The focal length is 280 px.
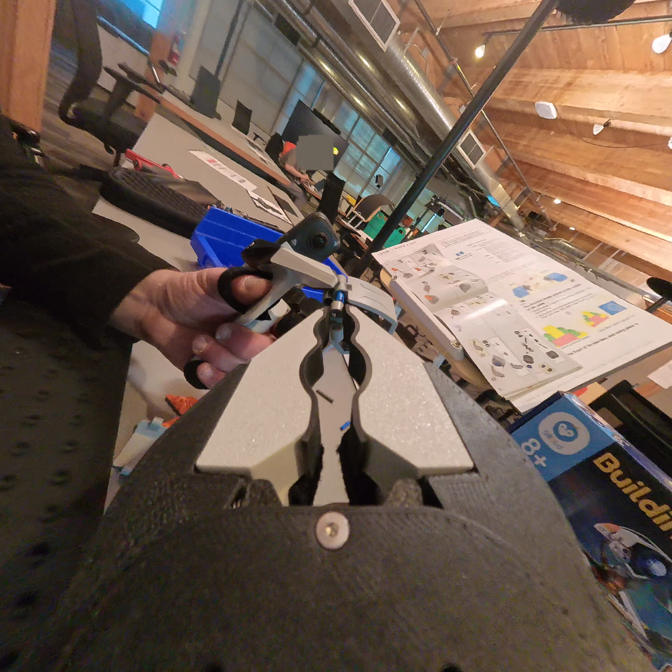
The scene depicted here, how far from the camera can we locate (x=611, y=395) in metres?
1.043

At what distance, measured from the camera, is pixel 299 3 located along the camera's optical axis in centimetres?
430.8

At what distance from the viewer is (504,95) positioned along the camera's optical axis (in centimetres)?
393.6

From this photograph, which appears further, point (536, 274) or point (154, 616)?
point (536, 274)

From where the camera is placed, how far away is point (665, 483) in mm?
260

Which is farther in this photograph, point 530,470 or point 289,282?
point 289,282

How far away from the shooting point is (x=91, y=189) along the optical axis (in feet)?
5.982

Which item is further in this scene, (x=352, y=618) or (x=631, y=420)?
(x=631, y=420)

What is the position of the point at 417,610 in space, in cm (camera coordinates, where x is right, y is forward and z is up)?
(1.2, 4.1, -4.0)

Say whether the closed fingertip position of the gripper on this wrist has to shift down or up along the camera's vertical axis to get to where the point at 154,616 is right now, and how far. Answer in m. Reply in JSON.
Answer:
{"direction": "down", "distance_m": 0.055}

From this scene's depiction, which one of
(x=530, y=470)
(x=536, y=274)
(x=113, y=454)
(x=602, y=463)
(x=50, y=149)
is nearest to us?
(x=530, y=470)

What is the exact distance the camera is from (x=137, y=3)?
12.490 ft

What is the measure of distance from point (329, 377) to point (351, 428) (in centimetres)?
12.8

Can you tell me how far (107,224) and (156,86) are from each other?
2219 millimetres

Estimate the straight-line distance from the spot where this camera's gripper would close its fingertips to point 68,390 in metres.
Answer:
0.232

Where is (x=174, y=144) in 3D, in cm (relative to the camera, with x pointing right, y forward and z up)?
(-65.8, 114.8, 77.9)

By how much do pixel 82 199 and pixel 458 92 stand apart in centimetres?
558.6

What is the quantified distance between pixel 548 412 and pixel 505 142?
250.72 inches

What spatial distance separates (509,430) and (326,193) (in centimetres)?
293.7

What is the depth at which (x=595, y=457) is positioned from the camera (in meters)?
0.295

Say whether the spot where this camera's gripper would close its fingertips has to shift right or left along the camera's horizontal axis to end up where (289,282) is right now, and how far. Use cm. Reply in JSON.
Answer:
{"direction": "left", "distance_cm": 3.0}

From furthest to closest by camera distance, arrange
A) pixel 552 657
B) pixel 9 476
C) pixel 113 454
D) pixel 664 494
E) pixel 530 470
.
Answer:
pixel 664 494
pixel 113 454
pixel 9 476
pixel 530 470
pixel 552 657

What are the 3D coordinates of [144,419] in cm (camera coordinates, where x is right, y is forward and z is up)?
(-17.6, 25.9, -7.7)

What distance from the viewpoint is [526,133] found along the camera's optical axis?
4.714 metres

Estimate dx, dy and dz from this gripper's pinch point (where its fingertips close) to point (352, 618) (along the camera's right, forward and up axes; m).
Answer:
(0.002, -0.112, -0.055)

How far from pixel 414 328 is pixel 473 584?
10.006ft

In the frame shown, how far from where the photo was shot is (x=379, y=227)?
10.958 ft
